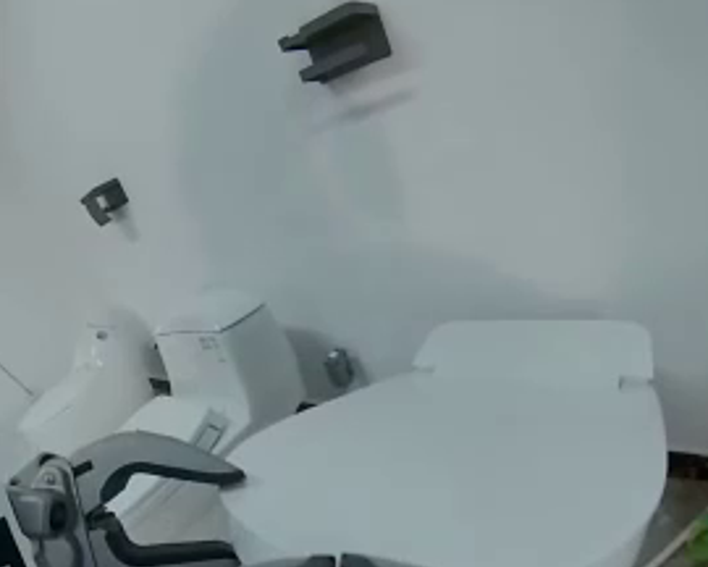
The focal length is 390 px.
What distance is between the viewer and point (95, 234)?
165.1cm

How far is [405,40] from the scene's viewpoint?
0.692 meters

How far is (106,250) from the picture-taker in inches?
65.99

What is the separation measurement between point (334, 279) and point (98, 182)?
1117mm

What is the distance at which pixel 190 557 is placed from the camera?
199mm

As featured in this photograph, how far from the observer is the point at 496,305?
846mm

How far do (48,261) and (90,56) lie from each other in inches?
59.63

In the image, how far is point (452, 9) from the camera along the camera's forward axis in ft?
2.054

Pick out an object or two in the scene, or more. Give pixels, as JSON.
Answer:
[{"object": "white oval toilet lid", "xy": [499, 465]}]

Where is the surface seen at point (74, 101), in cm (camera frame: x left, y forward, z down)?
(101.0, 126.2, -71.8)

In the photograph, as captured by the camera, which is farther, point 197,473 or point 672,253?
point 672,253

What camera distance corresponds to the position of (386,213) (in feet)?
2.907

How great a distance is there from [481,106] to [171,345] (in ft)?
3.199

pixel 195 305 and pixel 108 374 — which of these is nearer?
pixel 195 305

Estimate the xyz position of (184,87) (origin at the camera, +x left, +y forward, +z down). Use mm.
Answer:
(441, 993, -537)

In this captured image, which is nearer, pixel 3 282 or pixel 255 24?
pixel 255 24

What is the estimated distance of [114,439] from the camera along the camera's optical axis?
20.9 centimetres

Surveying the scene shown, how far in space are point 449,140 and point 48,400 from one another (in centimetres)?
192.0
